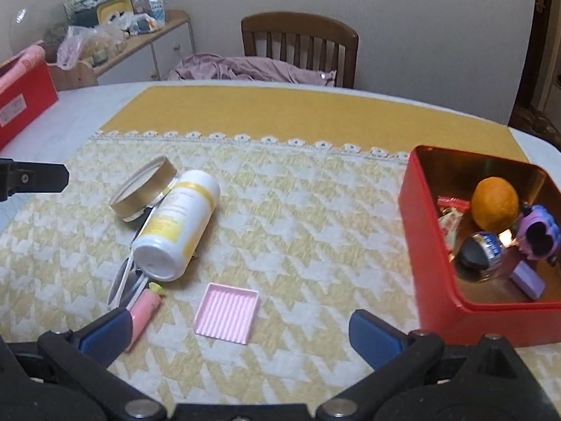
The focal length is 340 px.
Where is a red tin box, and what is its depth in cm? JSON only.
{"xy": [474, 314], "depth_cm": 17.0}
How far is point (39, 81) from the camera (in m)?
0.58
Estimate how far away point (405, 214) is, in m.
0.29
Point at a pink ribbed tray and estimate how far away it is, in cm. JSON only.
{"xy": [227, 312], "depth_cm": 25.4}
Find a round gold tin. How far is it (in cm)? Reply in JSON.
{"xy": [144, 194], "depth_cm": 29.7}
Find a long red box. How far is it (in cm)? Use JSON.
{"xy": [2, 111], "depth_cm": 50.6}
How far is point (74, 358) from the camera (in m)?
0.07
